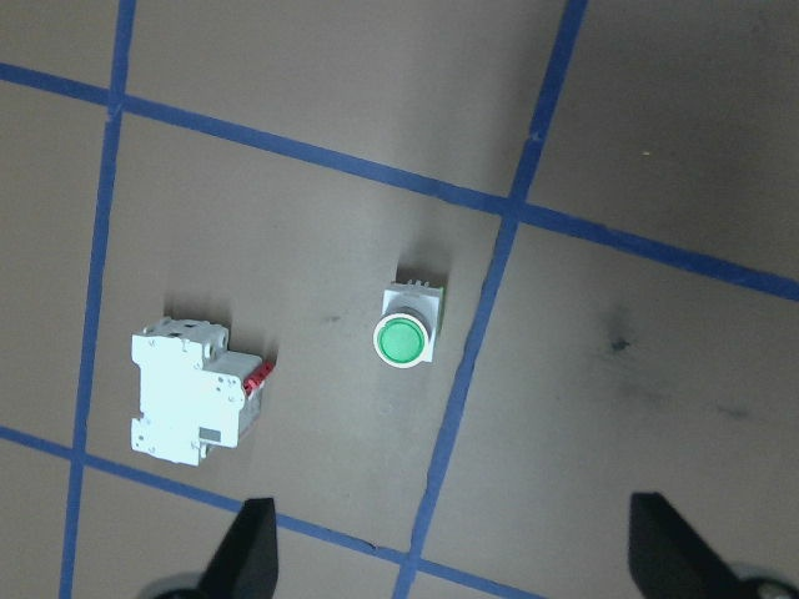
how wide the white circuit breaker located at x=201, y=387 is? Tell me briefly.
The breadth of the white circuit breaker located at x=201, y=387 is about 6.8 centimetres.

